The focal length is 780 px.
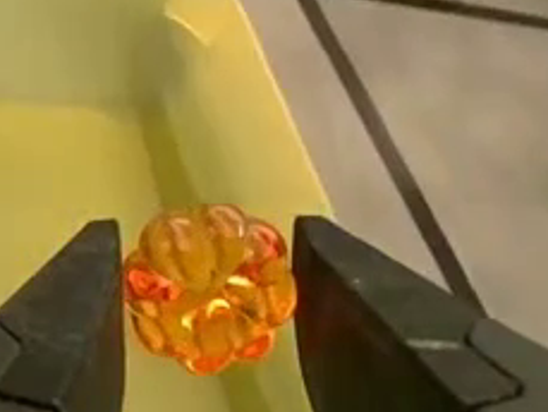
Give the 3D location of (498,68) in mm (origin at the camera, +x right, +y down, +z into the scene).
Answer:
(643, -408, 2413)

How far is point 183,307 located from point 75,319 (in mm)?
34

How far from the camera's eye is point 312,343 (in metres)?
0.097

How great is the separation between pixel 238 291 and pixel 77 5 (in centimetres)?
16.9

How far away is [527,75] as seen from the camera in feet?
8.110

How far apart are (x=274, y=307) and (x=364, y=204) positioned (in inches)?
63.76

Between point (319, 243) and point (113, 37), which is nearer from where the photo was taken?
point (319, 243)

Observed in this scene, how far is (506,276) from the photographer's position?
1838 millimetres

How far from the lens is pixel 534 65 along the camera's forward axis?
2.534 meters

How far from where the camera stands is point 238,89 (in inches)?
10.02

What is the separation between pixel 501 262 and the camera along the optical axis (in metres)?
1.857

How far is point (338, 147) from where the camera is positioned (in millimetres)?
1785

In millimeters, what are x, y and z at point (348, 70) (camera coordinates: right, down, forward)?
(176, -338, 1983)

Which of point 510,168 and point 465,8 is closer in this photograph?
point 510,168

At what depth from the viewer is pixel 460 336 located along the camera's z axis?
7.6 cm

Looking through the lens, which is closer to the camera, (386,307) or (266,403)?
(386,307)

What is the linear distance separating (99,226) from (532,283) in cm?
187.3

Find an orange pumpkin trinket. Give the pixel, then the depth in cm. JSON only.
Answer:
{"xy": [206, 288], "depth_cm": 10.7}
